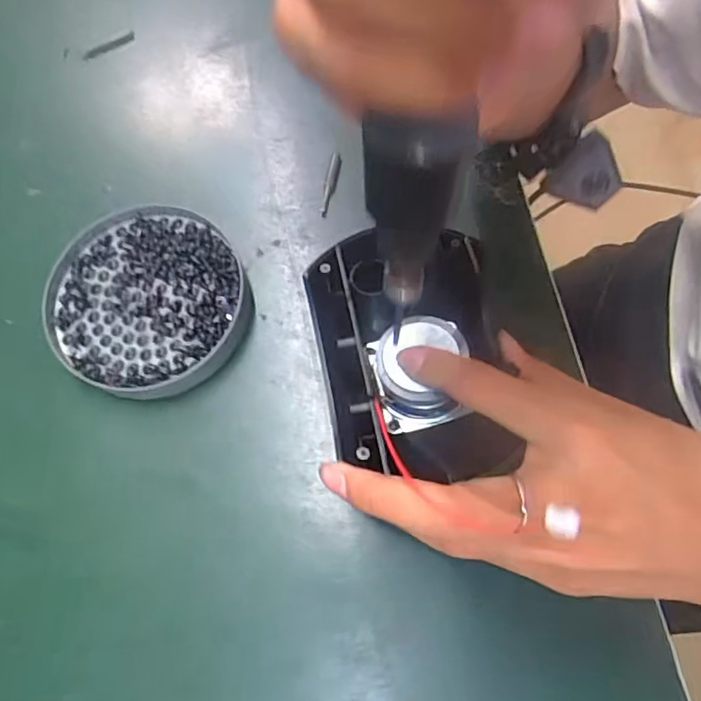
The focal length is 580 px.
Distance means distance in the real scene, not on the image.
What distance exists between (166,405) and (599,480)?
230mm

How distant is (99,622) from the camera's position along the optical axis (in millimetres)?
292

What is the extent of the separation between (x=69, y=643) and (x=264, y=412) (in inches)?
5.82

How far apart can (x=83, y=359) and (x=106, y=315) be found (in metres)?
0.028

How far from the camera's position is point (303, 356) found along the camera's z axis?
334 mm

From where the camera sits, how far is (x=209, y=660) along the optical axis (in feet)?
0.936

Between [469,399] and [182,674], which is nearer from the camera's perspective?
[469,399]

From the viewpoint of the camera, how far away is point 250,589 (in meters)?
0.296

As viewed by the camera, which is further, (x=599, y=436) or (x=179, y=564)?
(x=179, y=564)

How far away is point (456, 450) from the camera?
280mm

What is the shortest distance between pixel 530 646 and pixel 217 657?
150 millimetres

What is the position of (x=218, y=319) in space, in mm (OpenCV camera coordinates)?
(-74, -18, 330)

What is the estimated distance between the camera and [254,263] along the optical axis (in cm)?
35.7

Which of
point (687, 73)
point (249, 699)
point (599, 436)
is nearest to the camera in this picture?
point (599, 436)

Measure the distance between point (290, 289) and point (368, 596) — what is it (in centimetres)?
17.6

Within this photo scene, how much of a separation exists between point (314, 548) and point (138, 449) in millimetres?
112

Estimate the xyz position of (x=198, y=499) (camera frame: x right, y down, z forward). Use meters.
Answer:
(-0.082, 0.080, 0.314)

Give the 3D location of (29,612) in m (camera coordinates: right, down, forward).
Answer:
(-0.162, 0.133, 0.295)

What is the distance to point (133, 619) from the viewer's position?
0.292 m

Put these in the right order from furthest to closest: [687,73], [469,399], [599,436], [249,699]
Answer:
[687,73] → [249,699] → [469,399] → [599,436]

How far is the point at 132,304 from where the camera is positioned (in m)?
0.341

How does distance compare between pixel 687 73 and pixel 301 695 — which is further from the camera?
pixel 687 73

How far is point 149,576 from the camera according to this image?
0.301 metres
